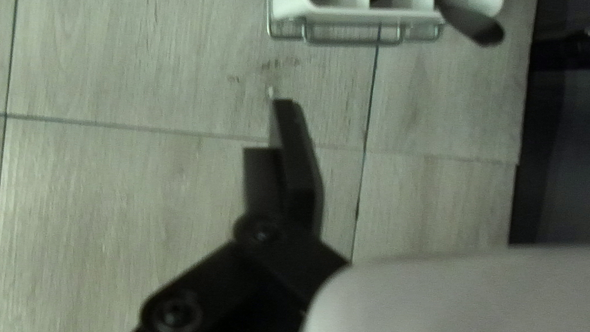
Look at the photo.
> The spot at (x=461, y=69) further away than the white holder seen at (x=352, y=16)?
a) No
b) Yes
b)
> How much farther into the scene does the spot at (x=542, y=36) lie than the spot at (x=282, y=170)?
a) 0.541 metres
b) 0.967 metres
a)
> In three-dimensional space, how far apart are the white holder seen at (x=352, y=16) and the spot at (x=376, y=161)?
a) 0.075 metres
b) 0.156 metres
b)
